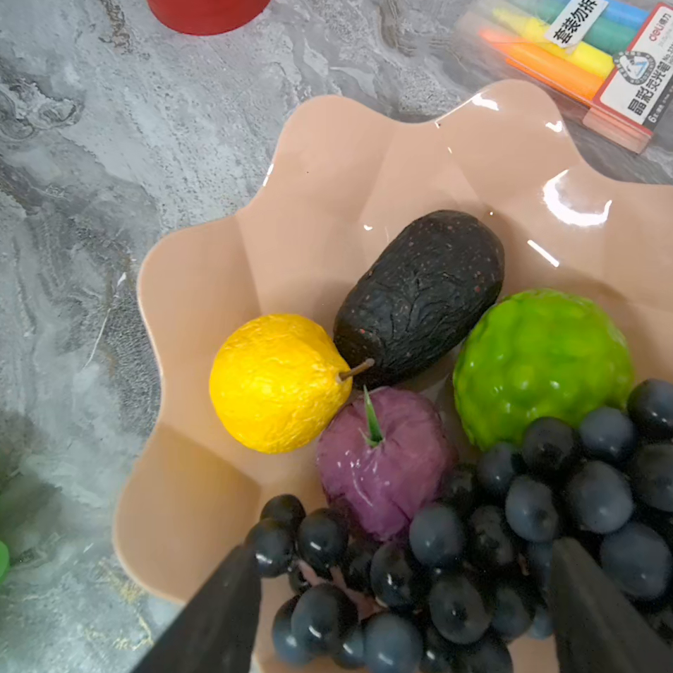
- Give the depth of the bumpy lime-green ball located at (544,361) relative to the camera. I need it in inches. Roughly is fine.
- Around 7 inches.
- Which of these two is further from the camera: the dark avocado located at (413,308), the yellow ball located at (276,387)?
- The dark avocado.
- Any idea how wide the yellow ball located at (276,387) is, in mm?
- Around 51 millimetres.
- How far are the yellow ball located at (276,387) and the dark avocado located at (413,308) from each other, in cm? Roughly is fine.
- Around 6 centimetres.
